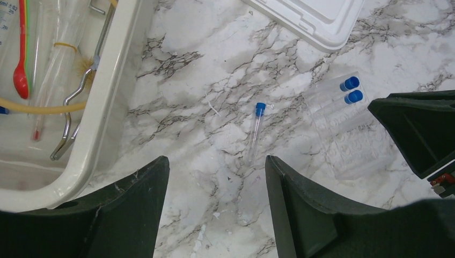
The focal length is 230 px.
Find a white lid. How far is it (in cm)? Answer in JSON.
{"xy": [320, 20], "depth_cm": 35.5}
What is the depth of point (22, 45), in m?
0.261
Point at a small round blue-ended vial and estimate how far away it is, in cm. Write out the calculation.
Position in the image: (354, 97)
Edges: (345, 101), (361, 93)
Apparent size = sqrt((361 - 345)^2 + (101 - 93)^2) = 18 px
Real size ≈ 1.9 cm
Distance = focal length * real size / apparent size = 230 * 1.9 / 18 = 24.3 cm
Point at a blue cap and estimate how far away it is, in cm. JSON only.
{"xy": [259, 106], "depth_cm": 31.1}
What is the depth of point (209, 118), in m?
0.305
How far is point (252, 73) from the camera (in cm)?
32.8
